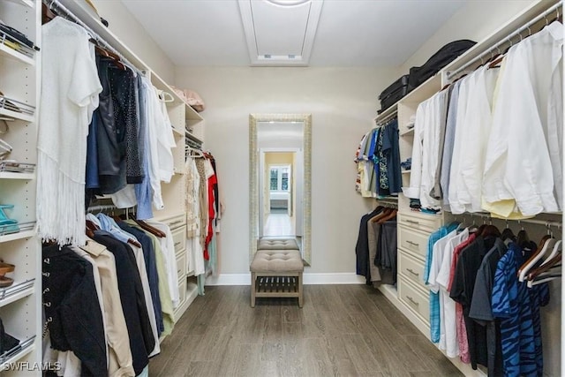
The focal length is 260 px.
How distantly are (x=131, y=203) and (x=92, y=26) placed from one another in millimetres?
910

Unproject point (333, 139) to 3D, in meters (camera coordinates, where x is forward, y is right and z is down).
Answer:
(3.13, 0.61, -0.58)

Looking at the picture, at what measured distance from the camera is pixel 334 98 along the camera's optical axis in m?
3.13

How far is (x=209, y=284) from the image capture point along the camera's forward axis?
3041 mm

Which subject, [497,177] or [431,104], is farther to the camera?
[431,104]

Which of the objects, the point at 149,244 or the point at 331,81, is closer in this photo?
the point at 149,244

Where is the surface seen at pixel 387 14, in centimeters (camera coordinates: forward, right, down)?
(220, 89, -146)

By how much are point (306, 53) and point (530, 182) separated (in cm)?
235

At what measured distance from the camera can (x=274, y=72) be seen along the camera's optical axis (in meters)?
3.10

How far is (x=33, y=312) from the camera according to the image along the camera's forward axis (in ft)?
3.22

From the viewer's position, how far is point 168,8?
6.95 ft

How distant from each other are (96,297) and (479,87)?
1.98 meters

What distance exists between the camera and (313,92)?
3.12 meters

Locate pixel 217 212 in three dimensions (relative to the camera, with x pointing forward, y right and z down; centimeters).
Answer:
(291, -72, 27)

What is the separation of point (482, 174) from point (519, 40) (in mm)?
833

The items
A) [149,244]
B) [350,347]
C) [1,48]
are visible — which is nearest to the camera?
[1,48]

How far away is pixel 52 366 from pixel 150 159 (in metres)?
0.99

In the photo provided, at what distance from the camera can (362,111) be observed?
10.3ft

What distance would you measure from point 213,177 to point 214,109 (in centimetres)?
87

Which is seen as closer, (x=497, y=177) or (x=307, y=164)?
(x=497, y=177)

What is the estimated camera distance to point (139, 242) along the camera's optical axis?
1.51 m

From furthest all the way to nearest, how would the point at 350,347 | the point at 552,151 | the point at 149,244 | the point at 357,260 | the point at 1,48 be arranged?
the point at 357,260
the point at 350,347
the point at 149,244
the point at 552,151
the point at 1,48

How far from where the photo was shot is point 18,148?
0.97 m
